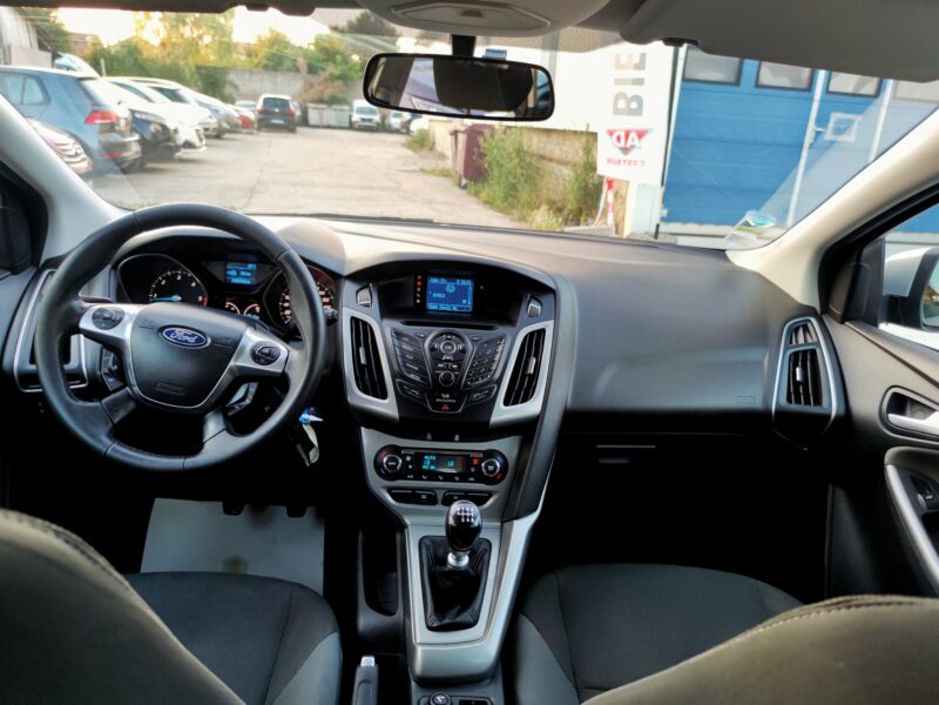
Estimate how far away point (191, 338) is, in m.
0.864
